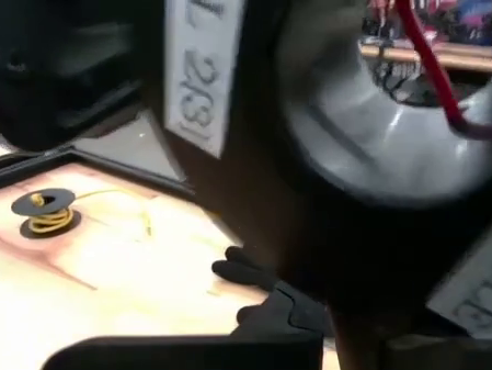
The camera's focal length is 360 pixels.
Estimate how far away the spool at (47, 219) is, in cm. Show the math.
Real span ≈ 6.1 cm
Edge pixels: (39, 190), (53, 237)
Span in the image = √((53 - 39)² + (237 - 190)²) = 49 px
Depth = focal length · real span / span in the image = 360 · 6.1 / 49 = 44.8 cm
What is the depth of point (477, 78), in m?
2.144
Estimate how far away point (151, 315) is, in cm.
33.2
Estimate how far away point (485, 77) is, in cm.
212.4
